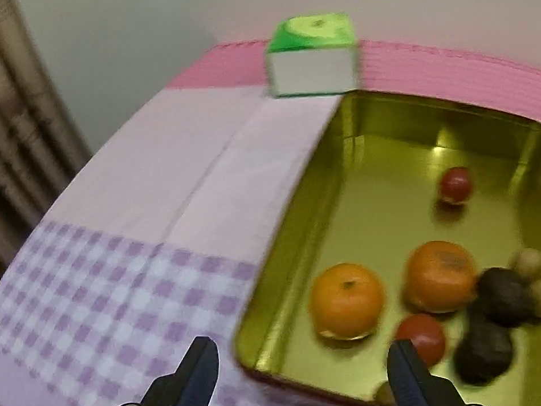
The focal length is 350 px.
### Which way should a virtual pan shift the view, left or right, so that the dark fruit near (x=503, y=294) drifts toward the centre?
Right

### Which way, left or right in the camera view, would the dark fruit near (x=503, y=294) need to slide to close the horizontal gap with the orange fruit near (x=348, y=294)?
Left

